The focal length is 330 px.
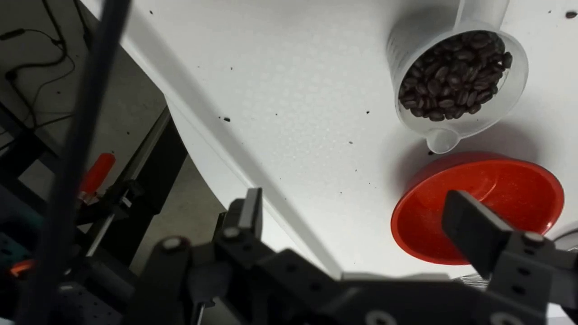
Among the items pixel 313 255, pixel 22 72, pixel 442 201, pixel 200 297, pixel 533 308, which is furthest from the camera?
pixel 22 72

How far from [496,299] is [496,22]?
0.929 ft

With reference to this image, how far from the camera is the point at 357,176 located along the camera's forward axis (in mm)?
394

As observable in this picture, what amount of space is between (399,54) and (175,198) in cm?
142.4

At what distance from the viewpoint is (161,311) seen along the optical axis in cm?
8.2

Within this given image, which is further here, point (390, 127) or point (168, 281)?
point (390, 127)

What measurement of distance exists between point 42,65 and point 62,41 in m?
0.14

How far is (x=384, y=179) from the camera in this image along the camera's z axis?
0.40 m

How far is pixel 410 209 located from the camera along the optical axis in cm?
39.9

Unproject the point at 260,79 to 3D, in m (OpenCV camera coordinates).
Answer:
(-0.028, -0.082, 0.325)

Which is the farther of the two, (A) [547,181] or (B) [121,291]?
(B) [121,291]

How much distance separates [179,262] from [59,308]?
1.434 ft

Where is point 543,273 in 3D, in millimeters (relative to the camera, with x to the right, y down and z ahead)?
(70, 31, 91)

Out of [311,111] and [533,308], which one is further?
[311,111]

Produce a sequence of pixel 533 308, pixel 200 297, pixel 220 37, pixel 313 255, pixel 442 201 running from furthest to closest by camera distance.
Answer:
pixel 313 255
pixel 442 201
pixel 220 37
pixel 200 297
pixel 533 308

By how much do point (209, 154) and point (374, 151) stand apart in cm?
19.0

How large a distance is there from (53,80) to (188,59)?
3.702ft

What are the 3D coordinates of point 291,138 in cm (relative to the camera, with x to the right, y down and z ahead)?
(0.3, -2.7, 36.6)

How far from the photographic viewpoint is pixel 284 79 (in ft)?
1.06

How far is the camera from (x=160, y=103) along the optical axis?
1.20m

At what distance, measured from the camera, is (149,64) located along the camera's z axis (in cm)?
29.9

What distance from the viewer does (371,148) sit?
14.47 inches

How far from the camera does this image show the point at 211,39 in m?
0.30
